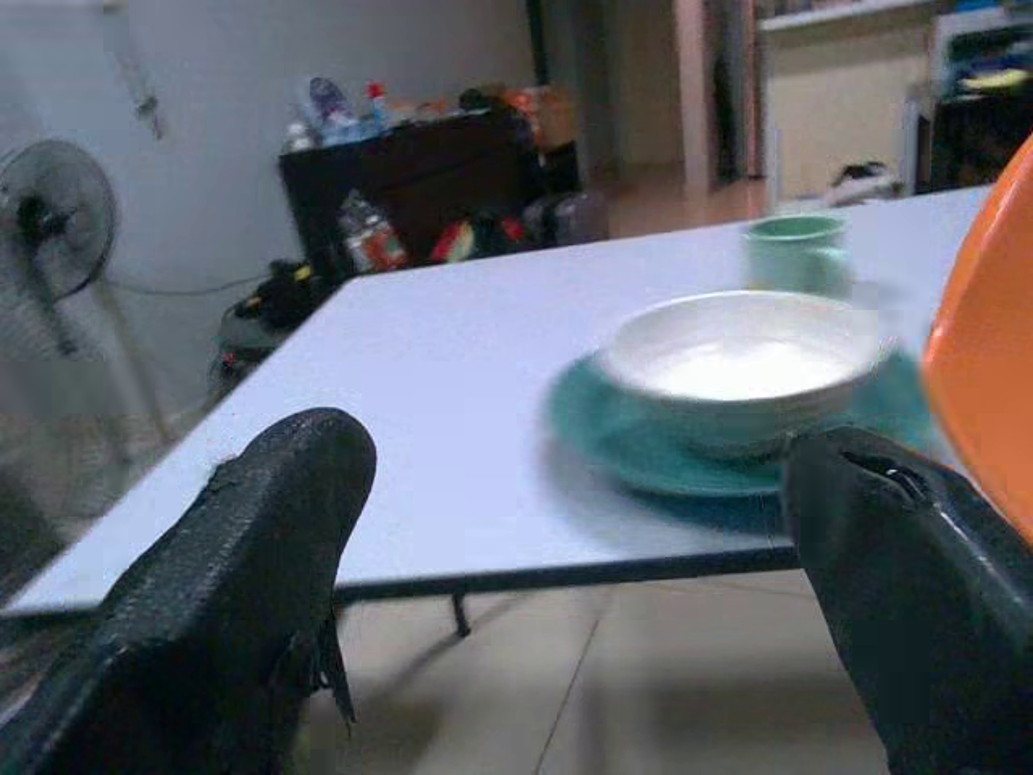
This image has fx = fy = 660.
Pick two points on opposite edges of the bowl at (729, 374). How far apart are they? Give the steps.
Physical size ≈ 13.7 cm
Edges: (607, 374), (870, 374)
Apparent size = 870 - 607 = 263 px
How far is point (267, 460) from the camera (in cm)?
7.8
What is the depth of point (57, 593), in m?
0.39
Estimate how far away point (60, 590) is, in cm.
39.4
